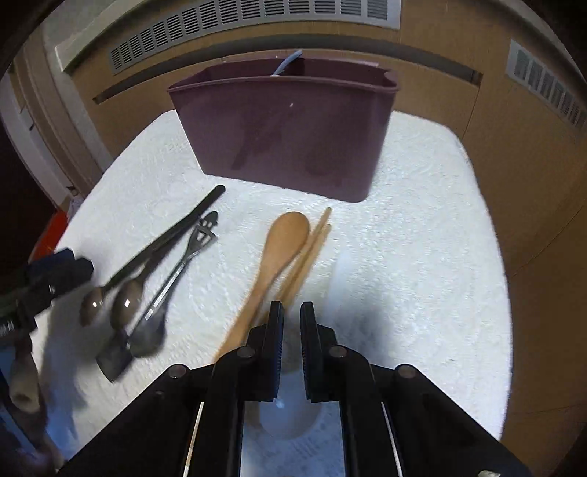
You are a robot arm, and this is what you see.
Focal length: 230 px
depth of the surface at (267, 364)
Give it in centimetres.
roughly 7.3 cm
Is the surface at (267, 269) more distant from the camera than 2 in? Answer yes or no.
yes
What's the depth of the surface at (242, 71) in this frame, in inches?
roughly 6.7 in
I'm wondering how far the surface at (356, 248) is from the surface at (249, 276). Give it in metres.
roughly 0.081 m
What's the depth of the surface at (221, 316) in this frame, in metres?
roughly 0.143 m
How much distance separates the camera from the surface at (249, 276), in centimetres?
roughly 15.7 cm
